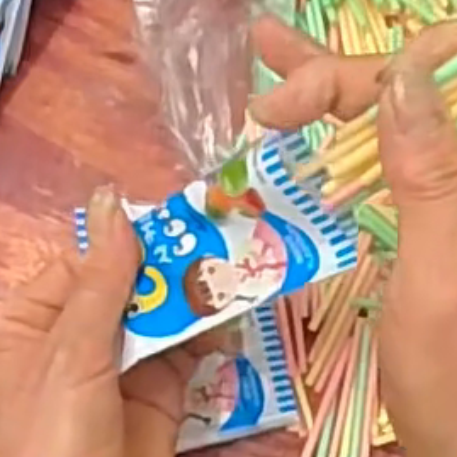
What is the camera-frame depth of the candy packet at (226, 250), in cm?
32.2
